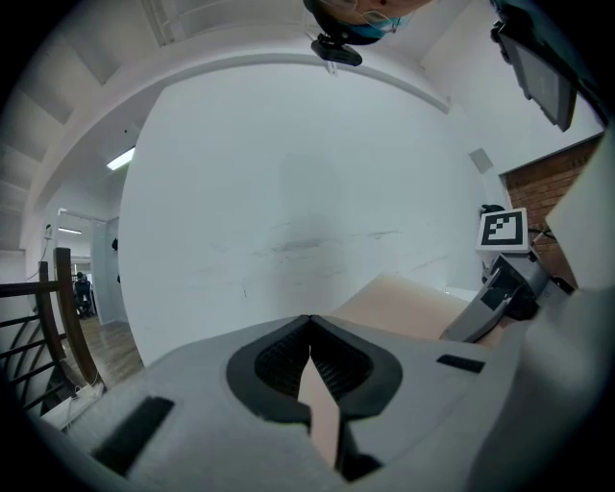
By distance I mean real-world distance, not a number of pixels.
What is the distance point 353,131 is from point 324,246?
1.672 feet

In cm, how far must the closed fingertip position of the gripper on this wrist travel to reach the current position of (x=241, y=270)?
35.2

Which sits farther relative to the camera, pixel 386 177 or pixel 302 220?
pixel 386 177

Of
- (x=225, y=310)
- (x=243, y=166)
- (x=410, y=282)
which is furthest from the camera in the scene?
(x=410, y=282)

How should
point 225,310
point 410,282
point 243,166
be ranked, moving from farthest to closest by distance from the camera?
point 410,282
point 243,166
point 225,310

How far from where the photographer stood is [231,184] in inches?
16.15

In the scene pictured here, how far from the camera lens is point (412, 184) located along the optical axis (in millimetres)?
533

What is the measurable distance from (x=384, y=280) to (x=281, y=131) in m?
0.660

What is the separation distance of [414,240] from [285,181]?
53.6cm

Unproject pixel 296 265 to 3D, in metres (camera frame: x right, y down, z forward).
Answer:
(-0.035, 0.063, 0.424)

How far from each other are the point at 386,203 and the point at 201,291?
699 millimetres

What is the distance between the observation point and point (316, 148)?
1.540 ft

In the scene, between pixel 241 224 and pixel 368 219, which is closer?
pixel 241 224

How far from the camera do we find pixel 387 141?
0.536 metres

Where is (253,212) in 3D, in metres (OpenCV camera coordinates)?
(-0.165, -0.095, 0.416)

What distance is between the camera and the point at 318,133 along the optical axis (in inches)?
18.81

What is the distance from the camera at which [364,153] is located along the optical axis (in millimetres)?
503

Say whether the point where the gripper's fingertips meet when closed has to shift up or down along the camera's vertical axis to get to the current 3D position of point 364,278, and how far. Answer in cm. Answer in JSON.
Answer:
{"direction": "down", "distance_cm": 5.9}

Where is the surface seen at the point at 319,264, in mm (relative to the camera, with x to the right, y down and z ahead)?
(34, 62, 436)

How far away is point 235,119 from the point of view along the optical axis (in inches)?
16.87

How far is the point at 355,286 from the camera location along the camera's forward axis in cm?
44.9

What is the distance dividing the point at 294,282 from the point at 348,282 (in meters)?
0.171

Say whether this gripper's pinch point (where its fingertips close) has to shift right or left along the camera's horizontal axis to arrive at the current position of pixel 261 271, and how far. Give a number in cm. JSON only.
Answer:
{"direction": "left", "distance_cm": 14.3}

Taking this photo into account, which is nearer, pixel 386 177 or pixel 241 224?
pixel 241 224

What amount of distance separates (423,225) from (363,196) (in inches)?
12.19

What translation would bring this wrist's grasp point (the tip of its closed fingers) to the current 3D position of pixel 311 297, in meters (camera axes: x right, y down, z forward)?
(0.003, 0.108, 0.314)

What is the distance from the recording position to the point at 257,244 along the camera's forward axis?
0.411 m
